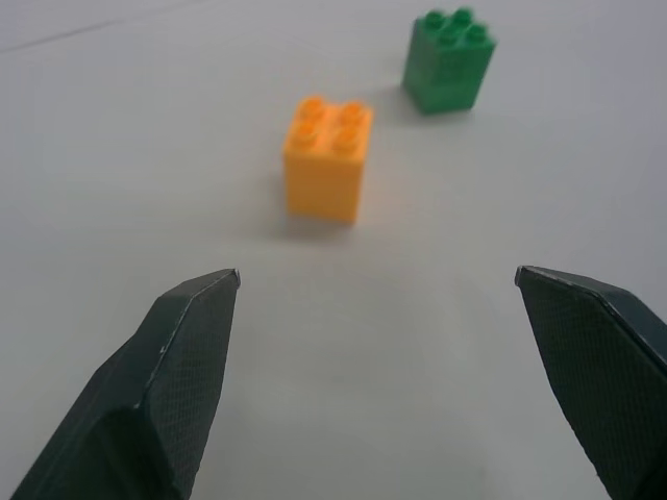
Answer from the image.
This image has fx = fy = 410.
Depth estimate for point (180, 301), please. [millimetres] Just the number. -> 72
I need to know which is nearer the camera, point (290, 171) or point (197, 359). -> point (197, 359)
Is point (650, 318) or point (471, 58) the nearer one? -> point (650, 318)
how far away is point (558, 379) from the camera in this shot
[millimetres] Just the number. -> 82
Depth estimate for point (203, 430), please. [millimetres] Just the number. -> 74
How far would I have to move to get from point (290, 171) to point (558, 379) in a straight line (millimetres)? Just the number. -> 105
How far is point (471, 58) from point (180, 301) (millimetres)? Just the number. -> 173
